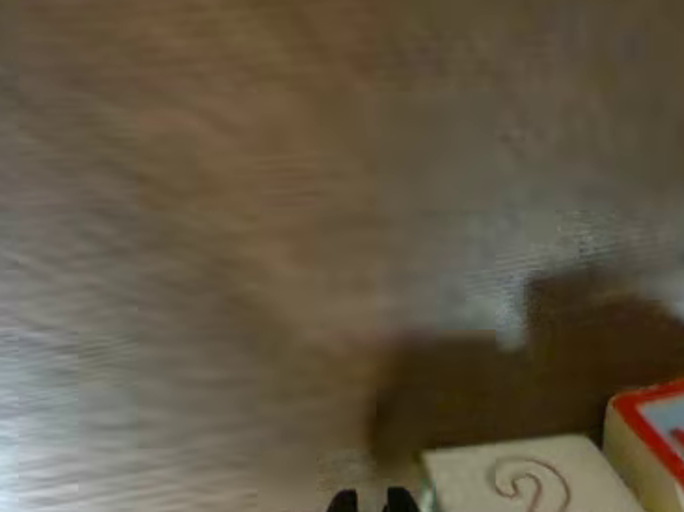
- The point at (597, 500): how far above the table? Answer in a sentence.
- Its height is 2.2 centimetres.
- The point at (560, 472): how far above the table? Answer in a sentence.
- It's 1.5 centimetres up.
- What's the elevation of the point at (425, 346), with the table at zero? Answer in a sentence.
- It's 0.0 centimetres up.
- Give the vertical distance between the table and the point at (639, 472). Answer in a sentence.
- It's 1.8 centimetres up.
